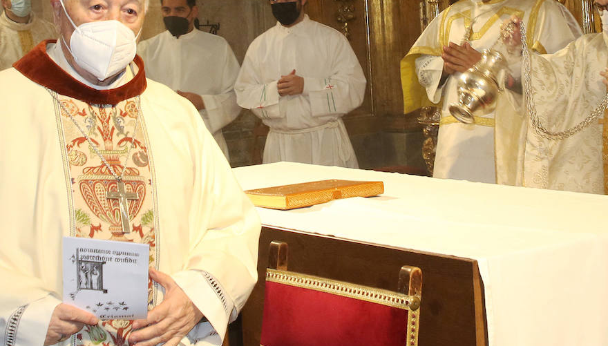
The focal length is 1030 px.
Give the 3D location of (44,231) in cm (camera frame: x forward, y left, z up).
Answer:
(227, 57, -13)

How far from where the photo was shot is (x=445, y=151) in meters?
5.68

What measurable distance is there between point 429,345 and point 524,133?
9.59 ft

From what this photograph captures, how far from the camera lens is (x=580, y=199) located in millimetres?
3133

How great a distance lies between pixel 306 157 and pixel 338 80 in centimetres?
56

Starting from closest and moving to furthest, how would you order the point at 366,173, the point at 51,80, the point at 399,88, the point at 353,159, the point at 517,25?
the point at 51,80 < the point at 366,173 < the point at 517,25 < the point at 353,159 < the point at 399,88

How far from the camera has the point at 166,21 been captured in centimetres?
739

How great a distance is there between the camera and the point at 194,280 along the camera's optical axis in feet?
7.52

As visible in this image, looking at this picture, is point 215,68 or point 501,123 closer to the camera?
point 501,123

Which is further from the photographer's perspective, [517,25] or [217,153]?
[517,25]

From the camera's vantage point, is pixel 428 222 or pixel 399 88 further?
pixel 399 88

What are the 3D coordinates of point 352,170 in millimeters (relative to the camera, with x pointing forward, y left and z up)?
(4183, -196, 8)

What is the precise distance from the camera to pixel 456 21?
5.64m

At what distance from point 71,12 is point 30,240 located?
51 cm

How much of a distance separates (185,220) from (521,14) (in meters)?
3.35

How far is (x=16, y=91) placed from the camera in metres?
2.34

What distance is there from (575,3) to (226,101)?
260 centimetres

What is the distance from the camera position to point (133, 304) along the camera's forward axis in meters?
2.18

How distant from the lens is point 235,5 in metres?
8.40

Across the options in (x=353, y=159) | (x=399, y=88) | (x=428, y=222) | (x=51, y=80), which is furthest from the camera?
(x=399, y=88)

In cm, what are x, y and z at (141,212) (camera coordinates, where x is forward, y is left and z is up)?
(238, 37, -9)

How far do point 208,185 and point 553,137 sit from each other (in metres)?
2.65

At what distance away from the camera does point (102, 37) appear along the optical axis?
2253 millimetres
